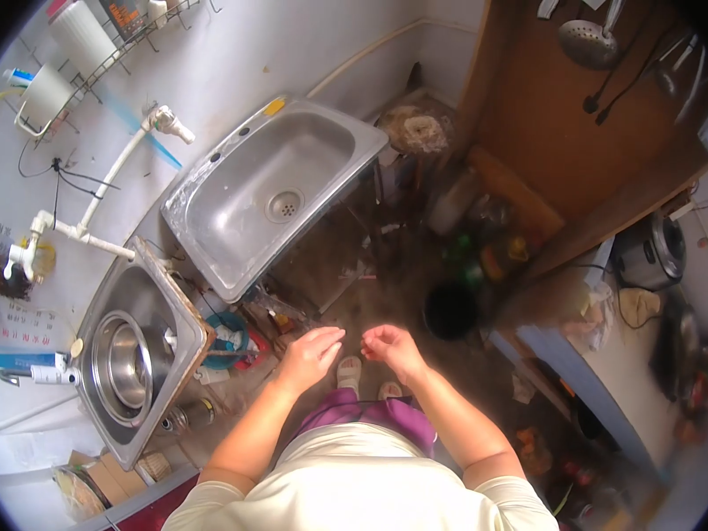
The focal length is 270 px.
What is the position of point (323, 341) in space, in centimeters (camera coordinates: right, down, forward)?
(-4.5, 11.1, 38.6)

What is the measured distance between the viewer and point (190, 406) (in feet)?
3.471

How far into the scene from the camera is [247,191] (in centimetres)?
66.5

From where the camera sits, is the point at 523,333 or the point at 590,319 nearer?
the point at 590,319

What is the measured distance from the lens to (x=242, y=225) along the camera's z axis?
0.642 metres

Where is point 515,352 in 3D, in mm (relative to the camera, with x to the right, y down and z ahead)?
(743, 390, 1045)

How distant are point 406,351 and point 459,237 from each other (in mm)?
884

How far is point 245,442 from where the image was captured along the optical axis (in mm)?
311

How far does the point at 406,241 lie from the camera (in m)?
1.299

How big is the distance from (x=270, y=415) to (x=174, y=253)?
1.867ft

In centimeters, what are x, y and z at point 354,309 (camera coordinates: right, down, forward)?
(0.2, 21.0, 129.7)

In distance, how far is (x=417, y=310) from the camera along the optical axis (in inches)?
51.03

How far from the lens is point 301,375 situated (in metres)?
0.366

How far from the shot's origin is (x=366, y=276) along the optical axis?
129.8cm

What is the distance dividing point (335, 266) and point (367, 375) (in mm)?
572

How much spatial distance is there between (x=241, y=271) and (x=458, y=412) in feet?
1.417

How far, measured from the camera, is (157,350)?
0.525 m

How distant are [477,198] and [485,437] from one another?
1.001m

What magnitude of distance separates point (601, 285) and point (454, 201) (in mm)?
727

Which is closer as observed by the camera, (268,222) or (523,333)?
(268,222)
